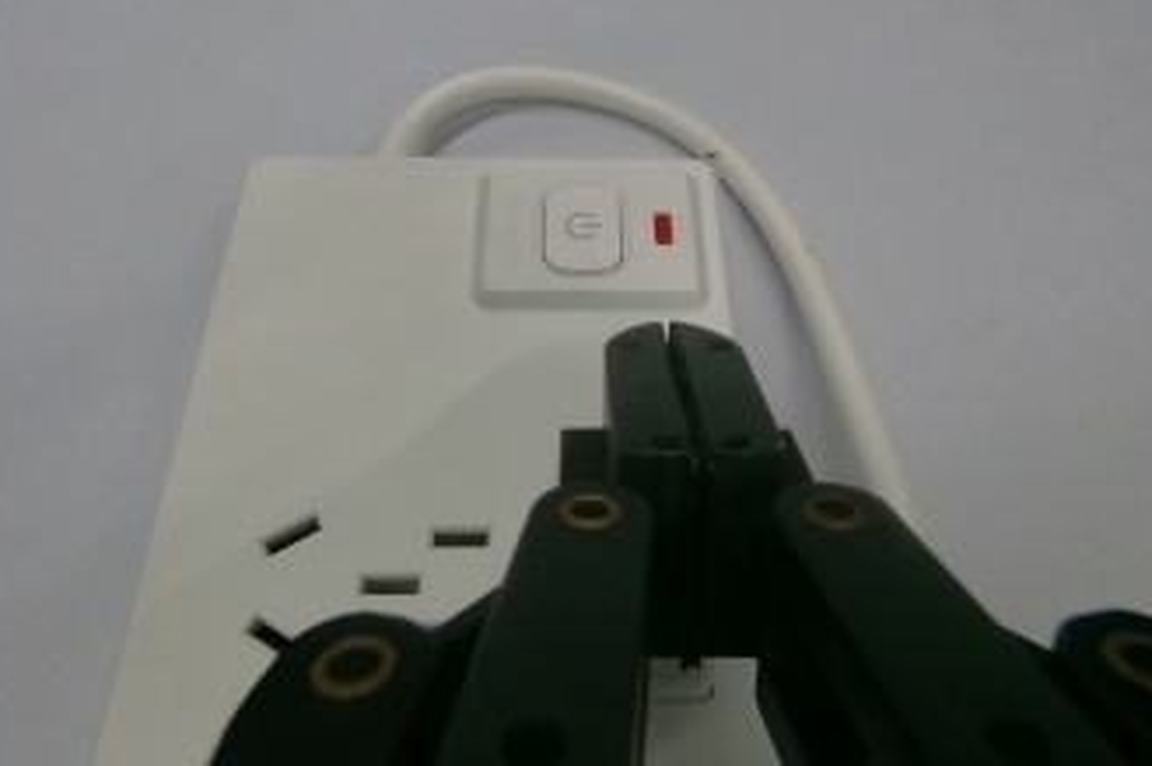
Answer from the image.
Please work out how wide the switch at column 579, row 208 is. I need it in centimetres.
Something like 1.3cm.

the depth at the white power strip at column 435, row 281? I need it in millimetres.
Estimated at 124mm.

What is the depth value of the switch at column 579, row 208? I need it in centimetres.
Its depth is about 13.0cm.

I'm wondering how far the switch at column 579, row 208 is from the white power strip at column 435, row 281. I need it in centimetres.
They're about 2.7cm apart.

